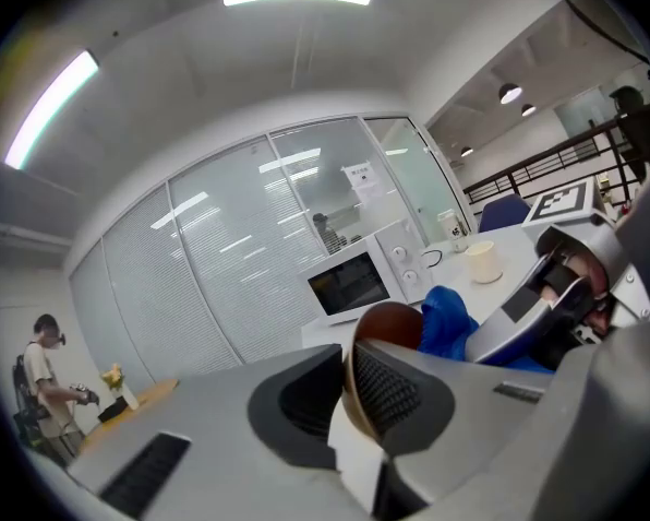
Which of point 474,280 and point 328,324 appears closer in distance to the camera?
point 474,280

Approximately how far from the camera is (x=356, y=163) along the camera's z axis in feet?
4.97

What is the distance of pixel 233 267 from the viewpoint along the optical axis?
1239 mm

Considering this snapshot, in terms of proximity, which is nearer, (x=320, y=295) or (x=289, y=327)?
(x=320, y=295)

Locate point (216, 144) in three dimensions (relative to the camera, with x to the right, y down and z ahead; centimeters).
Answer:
(-108.6, -112.7, 127.3)

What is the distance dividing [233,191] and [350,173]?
1.09 metres

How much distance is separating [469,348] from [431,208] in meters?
2.12

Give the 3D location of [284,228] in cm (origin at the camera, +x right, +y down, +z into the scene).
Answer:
(-33.9, -26.2, 133.3)

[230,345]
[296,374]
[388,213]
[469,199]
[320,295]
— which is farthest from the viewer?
[469,199]

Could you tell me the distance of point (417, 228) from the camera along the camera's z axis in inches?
63.19

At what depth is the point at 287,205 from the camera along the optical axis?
4.434 ft

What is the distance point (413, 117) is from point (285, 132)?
1.95m

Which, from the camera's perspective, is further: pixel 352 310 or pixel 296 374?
pixel 352 310

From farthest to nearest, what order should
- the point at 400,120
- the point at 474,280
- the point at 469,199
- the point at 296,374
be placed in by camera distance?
1. the point at 469,199
2. the point at 400,120
3. the point at 474,280
4. the point at 296,374

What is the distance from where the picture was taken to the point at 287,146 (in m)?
1.40

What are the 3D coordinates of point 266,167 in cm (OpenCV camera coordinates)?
(-54.0, -83.8, 134.6)

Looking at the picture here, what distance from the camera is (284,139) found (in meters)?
1.40

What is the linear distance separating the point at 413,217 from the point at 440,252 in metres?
1.05

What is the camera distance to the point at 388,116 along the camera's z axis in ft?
5.46

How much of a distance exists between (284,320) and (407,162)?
7.263ft

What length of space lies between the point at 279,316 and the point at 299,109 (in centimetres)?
213.6

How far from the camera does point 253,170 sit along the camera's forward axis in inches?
52.06

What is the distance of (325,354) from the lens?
8.9 cm
